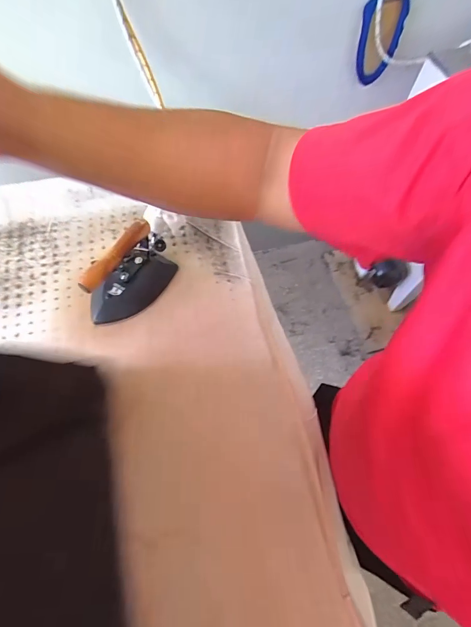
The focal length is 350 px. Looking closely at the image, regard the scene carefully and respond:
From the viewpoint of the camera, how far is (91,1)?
77.2cm

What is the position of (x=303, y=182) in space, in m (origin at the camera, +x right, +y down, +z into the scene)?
(0.056, -0.109, 0.312)

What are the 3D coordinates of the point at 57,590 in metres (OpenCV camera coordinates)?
(-0.243, 0.379, 0.429)

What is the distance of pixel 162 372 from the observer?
1.993ft

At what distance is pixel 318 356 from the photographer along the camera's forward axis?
4.964 ft

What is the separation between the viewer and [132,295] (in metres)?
0.671

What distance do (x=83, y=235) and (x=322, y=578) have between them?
0.759 metres

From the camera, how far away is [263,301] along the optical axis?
702 millimetres

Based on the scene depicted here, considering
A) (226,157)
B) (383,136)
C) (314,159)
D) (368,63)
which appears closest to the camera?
(383,136)

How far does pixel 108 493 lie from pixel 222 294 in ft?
1.348

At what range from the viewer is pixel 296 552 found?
0.515 meters

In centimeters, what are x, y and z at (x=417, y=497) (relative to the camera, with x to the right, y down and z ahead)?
(17.0, 17.5, 32.7)

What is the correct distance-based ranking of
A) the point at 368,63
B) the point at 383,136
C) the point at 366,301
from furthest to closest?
the point at 366,301, the point at 368,63, the point at 383,136

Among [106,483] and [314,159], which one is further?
[106,483]

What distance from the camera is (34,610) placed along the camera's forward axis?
0.404 m

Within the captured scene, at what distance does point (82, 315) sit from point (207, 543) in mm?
462

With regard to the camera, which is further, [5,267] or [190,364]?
[5,267]

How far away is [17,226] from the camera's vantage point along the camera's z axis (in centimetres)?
75.7

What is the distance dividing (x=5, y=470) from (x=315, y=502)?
49.0 centimetres

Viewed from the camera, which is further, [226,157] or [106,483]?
[106,483]

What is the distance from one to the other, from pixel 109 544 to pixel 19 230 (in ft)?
2.125

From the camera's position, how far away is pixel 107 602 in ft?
1.436

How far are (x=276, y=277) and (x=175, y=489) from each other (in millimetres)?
1199
